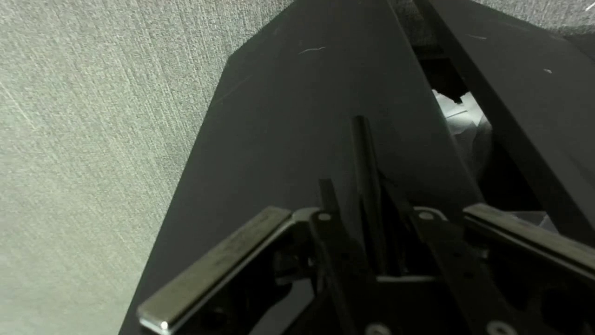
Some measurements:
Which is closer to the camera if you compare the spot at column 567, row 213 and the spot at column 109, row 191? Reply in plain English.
When the spot at column 567, row 213 and the spot at column 109, row 191 are compared by distance to the camera, the closer is the spot at column 567, row 213.
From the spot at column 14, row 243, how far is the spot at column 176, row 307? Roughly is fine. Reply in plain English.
The spot at column 14, row 243 and the spot at column 176, row 307 sit about 1761 millimeters from each other.
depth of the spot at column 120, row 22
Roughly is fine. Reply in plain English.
From where the picture was taken, the spot at column 120, row 22 is about 743 millimeters away.
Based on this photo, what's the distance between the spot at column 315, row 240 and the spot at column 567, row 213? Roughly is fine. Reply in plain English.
The real-world distance between the spot at column 315, row 240 and the spot at column 567, row 213 is approximately 199 millimeters.
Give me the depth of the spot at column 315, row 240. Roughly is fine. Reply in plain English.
The depth of the spot at column 315, row 240 is 113 millimeters.
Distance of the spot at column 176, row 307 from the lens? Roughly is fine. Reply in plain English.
Seen from the camera, the spot at column 176, row 307 lies at a depth of 84 millimeters.
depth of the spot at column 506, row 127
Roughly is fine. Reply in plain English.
The spot at column 506, row 127 lies at roughly 283 millimeters from the camera.
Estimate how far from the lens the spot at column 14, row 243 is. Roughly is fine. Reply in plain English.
From where the picture was taken, the spot at column 14, row 243 is about 1403 millimeters away.
